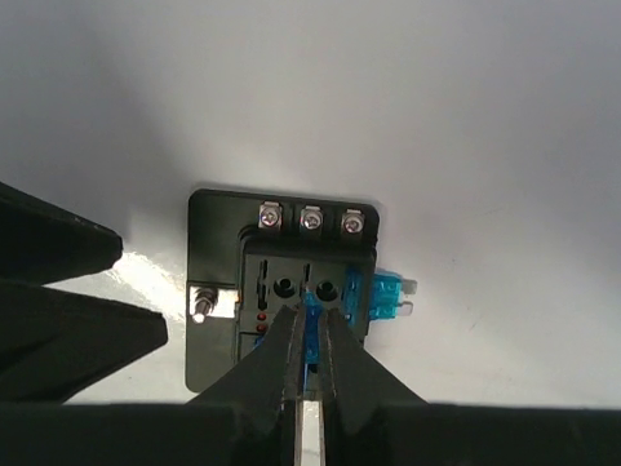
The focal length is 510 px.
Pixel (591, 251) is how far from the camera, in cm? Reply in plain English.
From the lens, pixel (591, 251) is about 19.3 cm away.
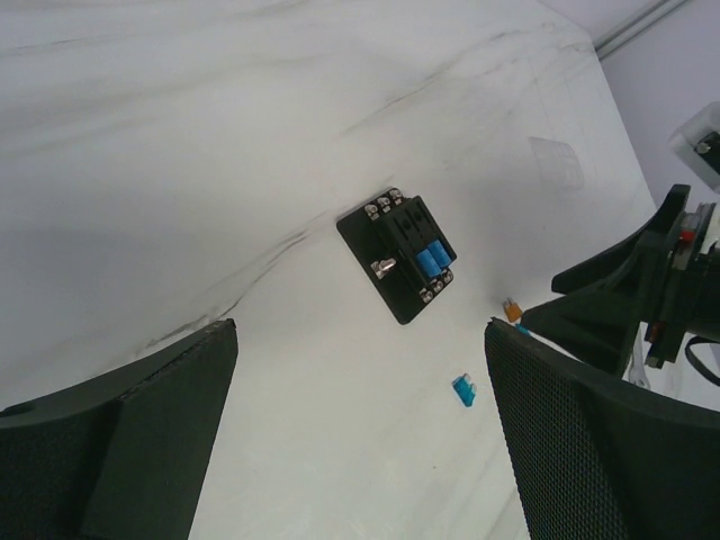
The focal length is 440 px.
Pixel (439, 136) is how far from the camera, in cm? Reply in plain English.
From the lens, pixel (439, 136) is about 39.2 cm away.
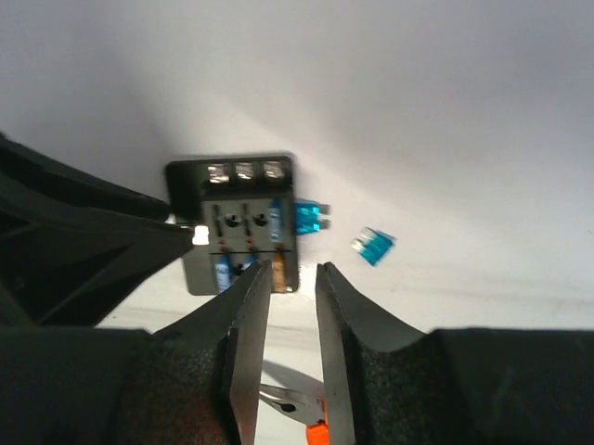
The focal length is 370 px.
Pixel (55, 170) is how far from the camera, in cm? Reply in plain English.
From the lens, pixel (55, 170) is about 15.6 cm away.
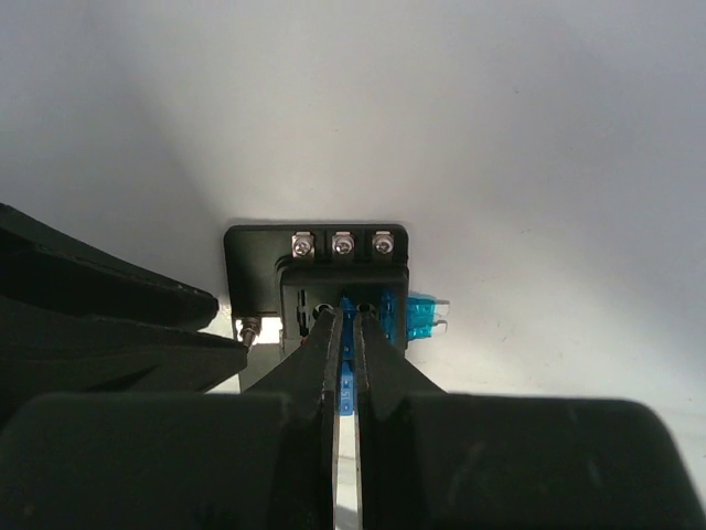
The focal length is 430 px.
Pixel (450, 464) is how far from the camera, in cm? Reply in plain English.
From the lens, pixel (450, 464) is about 3.1 cm away.
